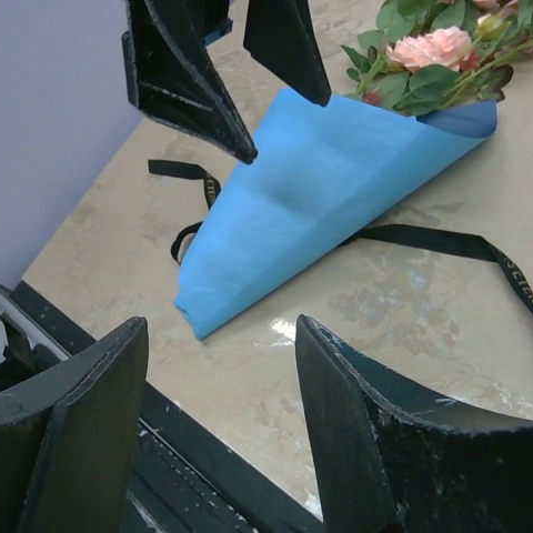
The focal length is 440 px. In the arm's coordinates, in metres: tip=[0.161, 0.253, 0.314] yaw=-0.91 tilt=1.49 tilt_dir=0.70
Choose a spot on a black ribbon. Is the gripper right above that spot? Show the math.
Black ribbon: at (463, 244)
Where the gripper would land: (385, 472)
Offset right in the image ≈ 0.118 m
Offset up in the image ≈ 0.196 m
Image right, in the arm's axes = (cos(yaw), sin(yaw)) = (cos(-0.91), sin(-0.91)) = (0.614, -0.790)
Image up, in the arm's axes = (-sin(yaw), cos(yaw)) = (0.790, 0.614)
Move = offset right × image right + offset up × image up = 0.118 × (0.614, -0.790) + 0.196 × (0.790, 0.614) = (0.227, 0.027) m
Target = tip + move = (0.161, 0.253) + (0.227, 0.027) = (0.388, 0.280) m
Length of the move = √(0.227² + 0.027²) = 0.229 m
Lined up (within 0.02 m)? 0.229 ≥ 0.02, so no
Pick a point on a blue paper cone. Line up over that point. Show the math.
Blue paper cone: at (338, 163)
Where the gripper would land: (385, 472)
Offset right in the image ≈ 0.028 m, after correcting for the viewing angle (in raw pixels, the point is left of the landing spot)
Offset up in the image ≈ 0.259 m
Image right, in the arm's axes = (cos(yaw), sin(yaw)) = (cos(-0.91), sin(-0.91)) = (0.614, -0.790)
Image up, in the arm's axes = (-sin(yaw), cos(yaw)) = (0.790, 0.614)
Move = offset right × image right + offset up × image up = 0.028 × (0.614, -0.790) + 0.259 × (0.790, 0.614) = (0.222, 0.137) m
Target = tip + move = (0.161, 0.253) + (0.222, 0.137) = (0.383, 0.390) m
Length of the move = √(0.222² + 0.137²) = 0.261 m
Lined up before the move (within 0.02 m)? 0.261 ≥ 0.02, so no
